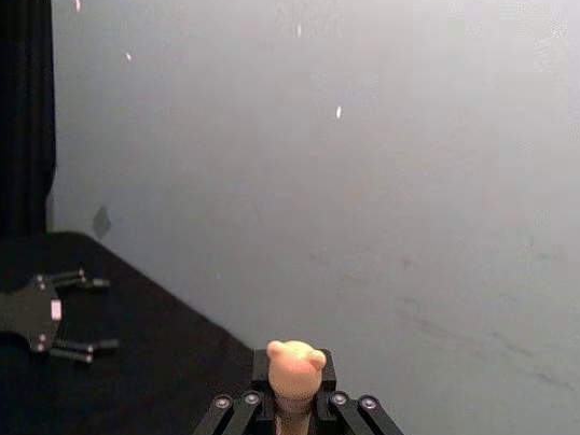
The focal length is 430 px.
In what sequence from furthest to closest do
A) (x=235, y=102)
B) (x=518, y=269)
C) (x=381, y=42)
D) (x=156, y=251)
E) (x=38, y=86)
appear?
(x=38, y=86) > (x=156, y=251) > (x=235, y=102) > (x=381, y=42) > (x=518, y=269)

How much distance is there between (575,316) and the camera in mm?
392

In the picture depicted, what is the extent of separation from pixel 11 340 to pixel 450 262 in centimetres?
43.1

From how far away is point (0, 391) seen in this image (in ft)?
1.472

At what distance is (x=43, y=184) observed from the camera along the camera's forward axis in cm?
92.3

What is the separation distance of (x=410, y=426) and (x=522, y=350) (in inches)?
6.50

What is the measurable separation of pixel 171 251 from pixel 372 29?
1.535 ft

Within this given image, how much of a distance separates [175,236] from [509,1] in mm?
553

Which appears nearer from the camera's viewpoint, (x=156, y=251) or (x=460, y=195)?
(x=460, y=195)

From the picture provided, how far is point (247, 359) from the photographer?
0.598 meters

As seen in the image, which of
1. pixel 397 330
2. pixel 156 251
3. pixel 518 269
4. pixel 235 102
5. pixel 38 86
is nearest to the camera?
pixel 518 269

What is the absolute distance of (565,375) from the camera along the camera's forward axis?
0.402 meters

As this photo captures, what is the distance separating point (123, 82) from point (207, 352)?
488mm

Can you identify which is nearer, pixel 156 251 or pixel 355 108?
pixel 355 108

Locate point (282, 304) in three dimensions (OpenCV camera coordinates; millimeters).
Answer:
(-10, 121, 590)

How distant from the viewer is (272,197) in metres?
0.580

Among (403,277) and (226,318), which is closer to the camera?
(403,277)

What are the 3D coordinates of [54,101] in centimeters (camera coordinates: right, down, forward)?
(-50.3, -24.8, 88.6)

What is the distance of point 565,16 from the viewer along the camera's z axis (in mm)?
367

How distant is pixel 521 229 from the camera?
1.339 feet

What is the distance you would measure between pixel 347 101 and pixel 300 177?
111 millimetres

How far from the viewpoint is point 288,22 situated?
0.527m

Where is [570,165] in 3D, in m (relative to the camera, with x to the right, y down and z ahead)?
(0.244, -0.045, 0.378)
